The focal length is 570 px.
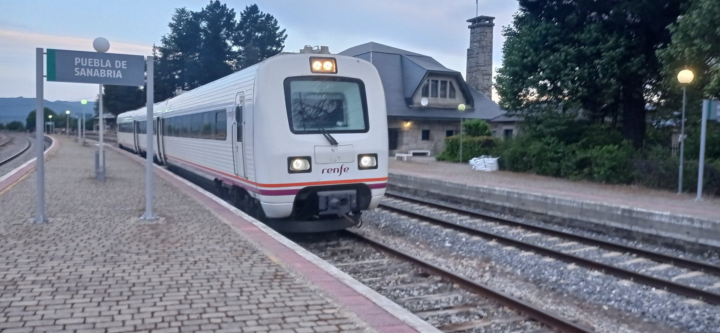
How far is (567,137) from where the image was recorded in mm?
19233

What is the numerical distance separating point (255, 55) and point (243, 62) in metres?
1.87

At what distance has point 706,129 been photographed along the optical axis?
14.8 m

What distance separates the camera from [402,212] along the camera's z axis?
1291cm

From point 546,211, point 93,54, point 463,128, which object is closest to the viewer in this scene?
point 93,54

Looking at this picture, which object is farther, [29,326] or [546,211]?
[546,211]

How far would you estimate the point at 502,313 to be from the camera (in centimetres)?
607

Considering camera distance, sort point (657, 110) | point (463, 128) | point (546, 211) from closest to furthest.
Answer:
point (546, 211)
point (657, 110)
point (463, 128)

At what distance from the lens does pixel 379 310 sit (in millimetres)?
5066

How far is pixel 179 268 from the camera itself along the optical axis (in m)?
6.43

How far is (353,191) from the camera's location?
926 centimetres

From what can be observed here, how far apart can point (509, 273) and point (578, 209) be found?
15.8 ft

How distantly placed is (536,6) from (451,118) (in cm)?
1492

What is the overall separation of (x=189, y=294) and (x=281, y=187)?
348 centimetres

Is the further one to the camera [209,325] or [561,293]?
[561,293]

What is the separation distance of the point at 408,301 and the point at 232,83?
20.0 feet

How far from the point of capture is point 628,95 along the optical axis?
18.4 m

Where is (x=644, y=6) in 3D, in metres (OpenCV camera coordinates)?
(8.24, -4.62, 16.59)

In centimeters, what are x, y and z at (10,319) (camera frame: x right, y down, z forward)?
(-285, 124, 462)

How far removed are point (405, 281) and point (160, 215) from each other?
5061 mm

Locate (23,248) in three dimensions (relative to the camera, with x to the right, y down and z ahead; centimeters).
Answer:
(-425, 103, 717)

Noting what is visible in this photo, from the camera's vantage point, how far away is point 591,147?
18220mm

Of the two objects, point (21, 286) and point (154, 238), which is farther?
point (154, 238)
